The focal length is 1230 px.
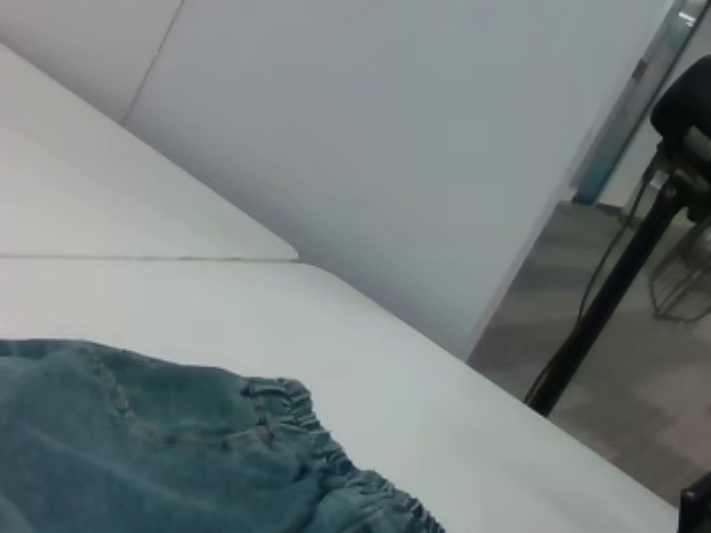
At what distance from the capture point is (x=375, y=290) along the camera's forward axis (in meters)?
1.020

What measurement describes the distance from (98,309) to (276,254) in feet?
0.957

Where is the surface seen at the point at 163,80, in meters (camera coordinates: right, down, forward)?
(-0.170, -0.165, 1.094)

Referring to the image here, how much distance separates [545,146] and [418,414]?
28.5cm

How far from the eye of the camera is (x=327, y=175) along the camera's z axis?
1.034 m

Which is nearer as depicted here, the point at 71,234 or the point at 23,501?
the point at 23,501

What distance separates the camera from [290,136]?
104.6cm

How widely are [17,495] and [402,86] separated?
0.628 m

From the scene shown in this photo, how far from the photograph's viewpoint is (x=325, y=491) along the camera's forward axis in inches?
21.92

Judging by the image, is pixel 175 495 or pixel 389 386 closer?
pixel 175 495

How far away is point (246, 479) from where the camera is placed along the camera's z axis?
545 mm

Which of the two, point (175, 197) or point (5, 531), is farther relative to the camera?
point (175, 197)

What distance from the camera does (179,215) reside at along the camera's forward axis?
0.923m

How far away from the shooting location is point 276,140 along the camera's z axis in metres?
1.051

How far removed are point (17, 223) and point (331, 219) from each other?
1.136 feet

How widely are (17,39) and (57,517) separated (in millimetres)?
792

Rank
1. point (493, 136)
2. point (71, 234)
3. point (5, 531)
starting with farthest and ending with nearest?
1. point (493, 136)
2. point (71, 234)
3. point (5, 531)

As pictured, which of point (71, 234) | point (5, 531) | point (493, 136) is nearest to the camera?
point (5, 531)

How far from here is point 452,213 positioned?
992 mm

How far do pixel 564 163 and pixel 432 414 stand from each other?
26.8 cm

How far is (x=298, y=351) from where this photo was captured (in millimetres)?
773

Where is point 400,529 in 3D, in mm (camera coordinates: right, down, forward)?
(20, 115, 543)

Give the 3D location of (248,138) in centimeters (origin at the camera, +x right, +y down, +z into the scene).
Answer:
(-9.2, -11.0, 106.2)
